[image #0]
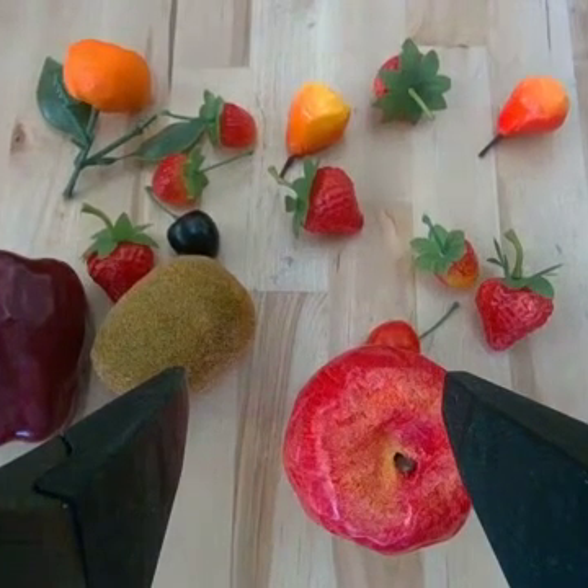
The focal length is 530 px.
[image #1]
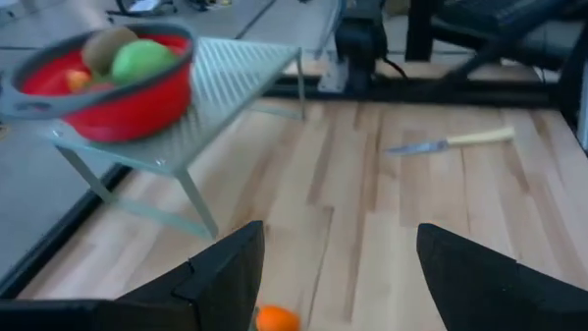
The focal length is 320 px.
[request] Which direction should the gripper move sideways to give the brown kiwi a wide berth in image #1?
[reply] right
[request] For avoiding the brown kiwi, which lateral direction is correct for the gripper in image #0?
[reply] right
